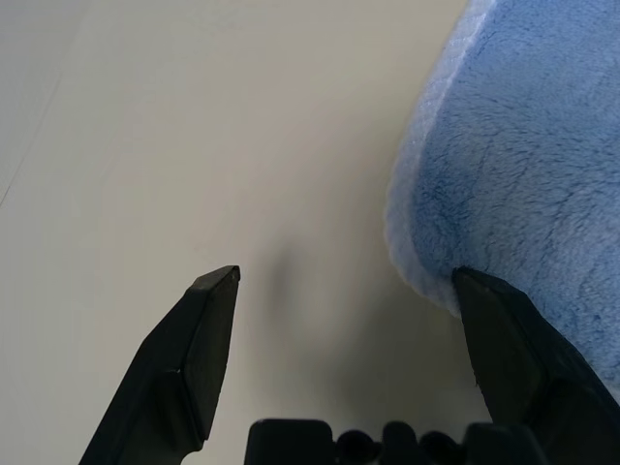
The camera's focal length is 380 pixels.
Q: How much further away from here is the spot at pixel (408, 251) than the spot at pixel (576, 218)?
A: 1.2 in
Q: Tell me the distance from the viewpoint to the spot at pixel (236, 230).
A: 7.4 in
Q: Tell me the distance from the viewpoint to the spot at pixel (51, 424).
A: 10.1 in
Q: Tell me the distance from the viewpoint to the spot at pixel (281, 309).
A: 6.8 in
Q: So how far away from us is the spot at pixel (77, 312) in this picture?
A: 9.9 in
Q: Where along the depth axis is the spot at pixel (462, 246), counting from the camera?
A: 5.1 in
